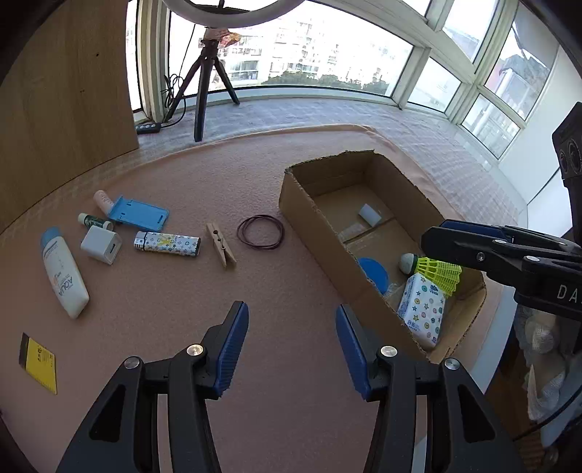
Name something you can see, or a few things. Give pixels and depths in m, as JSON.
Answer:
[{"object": "pink cloth", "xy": [175, 291], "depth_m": 0.201}]

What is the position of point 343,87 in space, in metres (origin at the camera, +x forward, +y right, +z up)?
(0.610, 0.175, 0.553)

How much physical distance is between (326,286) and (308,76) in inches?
24.35

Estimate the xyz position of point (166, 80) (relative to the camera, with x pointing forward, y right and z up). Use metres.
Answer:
(0.291, -0.246, 0.326)

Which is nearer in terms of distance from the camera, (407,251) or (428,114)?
(407,251)

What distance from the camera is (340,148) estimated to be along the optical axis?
0.400 metres

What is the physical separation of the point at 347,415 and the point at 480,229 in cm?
19.9

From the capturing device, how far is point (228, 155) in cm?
32.6

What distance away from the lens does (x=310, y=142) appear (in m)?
0.389

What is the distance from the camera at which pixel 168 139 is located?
33.3 centimetres

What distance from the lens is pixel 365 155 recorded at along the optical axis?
0.972 ft

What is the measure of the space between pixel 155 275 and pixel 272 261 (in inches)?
5.13

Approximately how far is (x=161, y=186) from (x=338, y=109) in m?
0.515

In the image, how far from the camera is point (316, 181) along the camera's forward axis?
11.07 inches

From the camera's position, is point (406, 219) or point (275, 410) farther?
point (406, 219)

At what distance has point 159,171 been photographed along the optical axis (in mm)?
283

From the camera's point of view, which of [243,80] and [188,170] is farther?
[243,80]

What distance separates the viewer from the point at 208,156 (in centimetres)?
31.6
